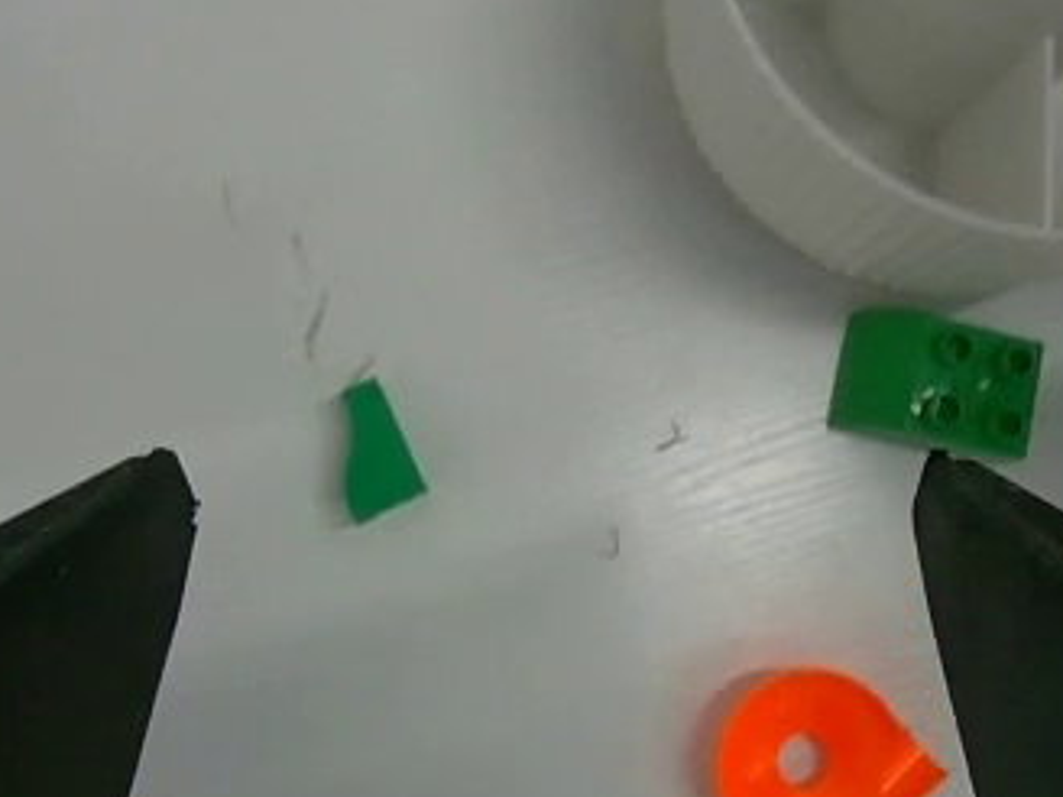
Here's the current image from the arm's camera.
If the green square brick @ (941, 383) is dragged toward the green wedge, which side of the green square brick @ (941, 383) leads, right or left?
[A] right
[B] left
[B]
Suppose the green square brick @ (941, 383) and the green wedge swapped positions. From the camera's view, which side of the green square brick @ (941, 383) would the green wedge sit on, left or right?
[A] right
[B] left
[A]
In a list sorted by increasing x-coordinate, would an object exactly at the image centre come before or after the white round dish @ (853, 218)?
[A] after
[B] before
[B]
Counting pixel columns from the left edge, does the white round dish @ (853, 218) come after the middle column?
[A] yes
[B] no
[A]
